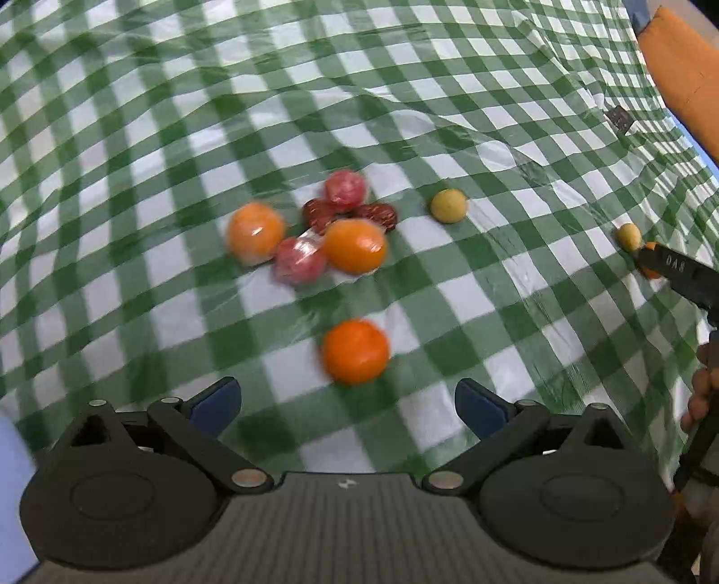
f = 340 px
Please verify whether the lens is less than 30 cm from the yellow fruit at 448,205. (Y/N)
Y
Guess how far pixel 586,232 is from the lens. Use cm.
25.2
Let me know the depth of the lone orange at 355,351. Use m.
0.176
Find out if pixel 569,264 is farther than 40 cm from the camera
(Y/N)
N
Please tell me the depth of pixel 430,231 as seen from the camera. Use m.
0.236
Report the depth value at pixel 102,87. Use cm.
22.8
